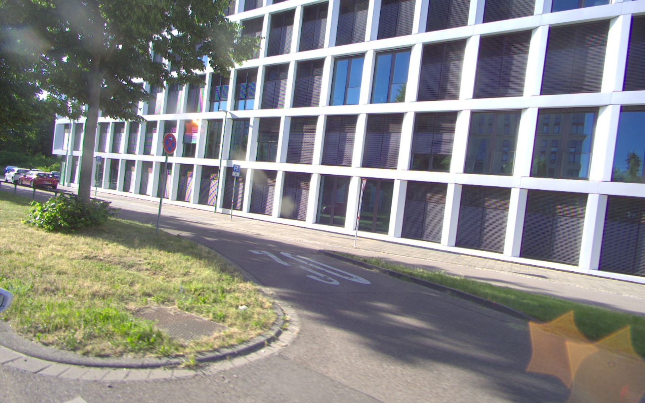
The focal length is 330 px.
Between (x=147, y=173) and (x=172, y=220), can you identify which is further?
(x=147, y=173)

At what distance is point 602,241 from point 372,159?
10.6 m

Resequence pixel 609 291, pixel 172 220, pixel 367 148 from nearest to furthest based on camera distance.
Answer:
pixel 609 291, pixel 172 220, pixel 367 148

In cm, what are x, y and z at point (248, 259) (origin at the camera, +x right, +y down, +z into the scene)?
(-192, 119, 846)

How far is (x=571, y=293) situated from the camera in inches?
384

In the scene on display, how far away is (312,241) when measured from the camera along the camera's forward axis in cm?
1495

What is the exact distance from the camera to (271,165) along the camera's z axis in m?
21.7

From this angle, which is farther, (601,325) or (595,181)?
(595,181)

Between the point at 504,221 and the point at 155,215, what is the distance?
17.8m

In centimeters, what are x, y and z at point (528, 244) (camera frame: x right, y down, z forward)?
(894, 143, 1445)

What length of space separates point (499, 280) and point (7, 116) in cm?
1877

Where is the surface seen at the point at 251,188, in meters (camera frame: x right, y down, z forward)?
(-4.96, -1.44, 22.80)

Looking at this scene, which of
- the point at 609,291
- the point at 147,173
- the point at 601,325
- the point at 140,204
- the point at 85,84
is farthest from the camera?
the point at 147,173

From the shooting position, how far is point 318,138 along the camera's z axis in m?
19.9

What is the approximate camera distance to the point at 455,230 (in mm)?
15894

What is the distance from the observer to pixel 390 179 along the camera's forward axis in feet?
57.6

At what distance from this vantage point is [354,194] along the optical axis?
60.8ft

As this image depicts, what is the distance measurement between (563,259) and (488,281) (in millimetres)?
6223

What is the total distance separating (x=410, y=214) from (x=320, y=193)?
568cm

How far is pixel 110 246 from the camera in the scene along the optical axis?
7.13 meters

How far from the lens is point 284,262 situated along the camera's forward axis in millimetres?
8587

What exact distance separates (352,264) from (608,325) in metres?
5.88

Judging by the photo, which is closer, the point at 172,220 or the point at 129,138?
the point at 172,220
